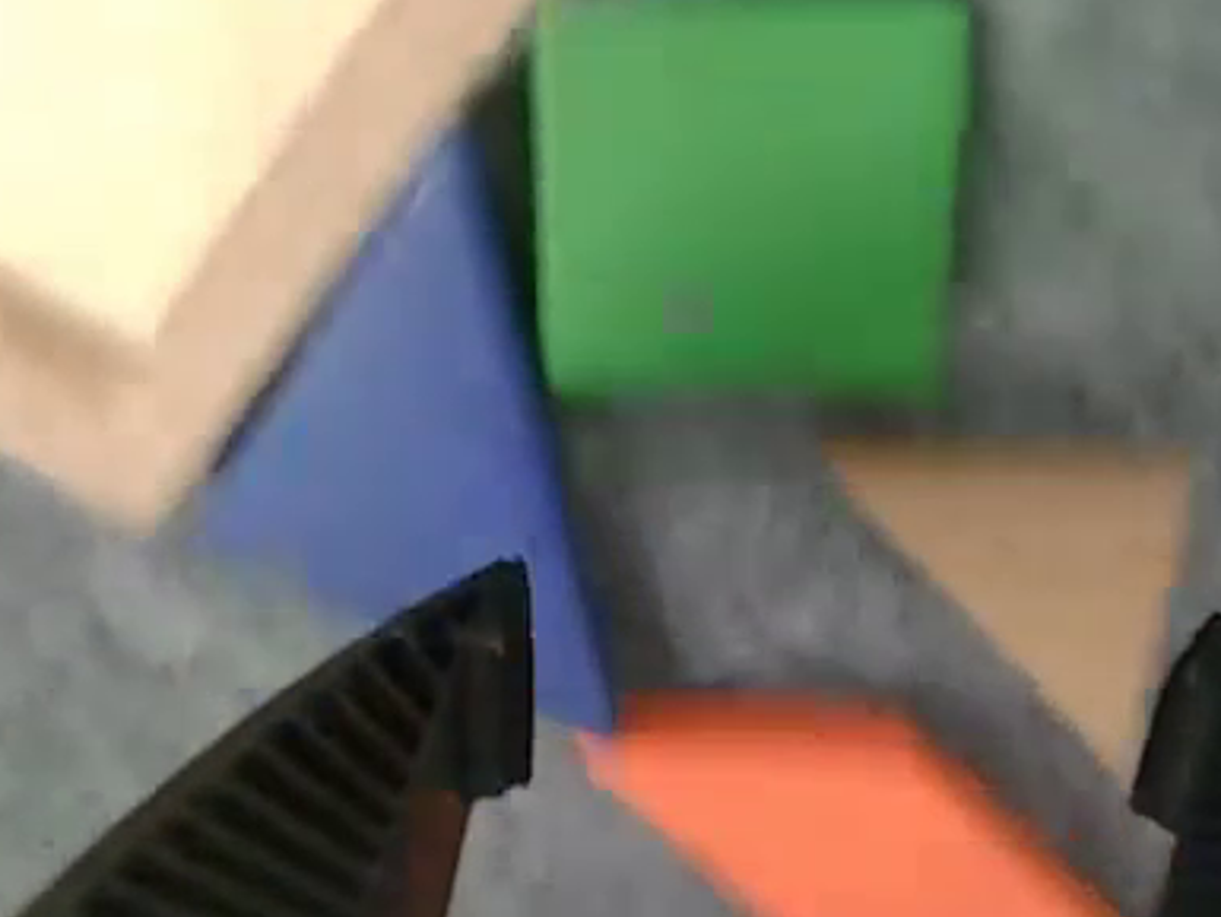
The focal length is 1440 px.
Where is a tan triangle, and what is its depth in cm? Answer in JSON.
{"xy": [1038, 556], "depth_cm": 14.0}
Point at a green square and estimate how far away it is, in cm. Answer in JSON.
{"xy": [753, 188], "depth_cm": 12.3}
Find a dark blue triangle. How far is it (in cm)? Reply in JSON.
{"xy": [407, 436], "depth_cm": 13.2}
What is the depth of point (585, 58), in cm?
11.9
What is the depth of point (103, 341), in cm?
13.3
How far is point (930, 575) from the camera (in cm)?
14.1
